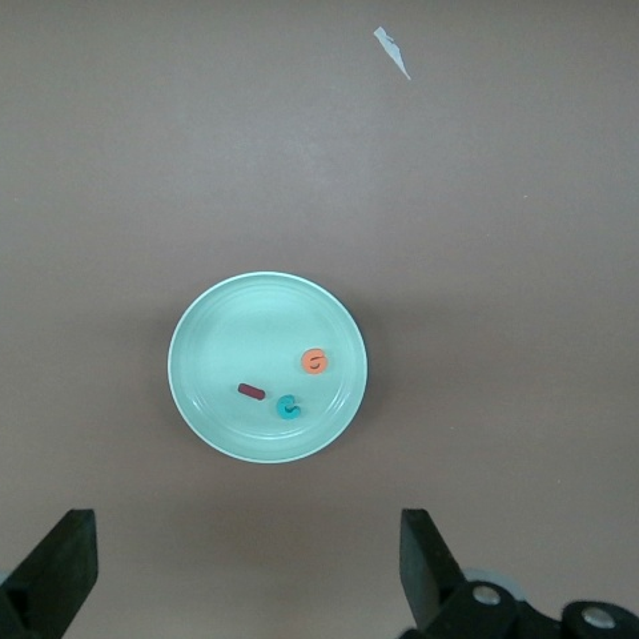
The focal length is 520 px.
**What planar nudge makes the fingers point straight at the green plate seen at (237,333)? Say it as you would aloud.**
Four centimetres to the left; two centimetres up.

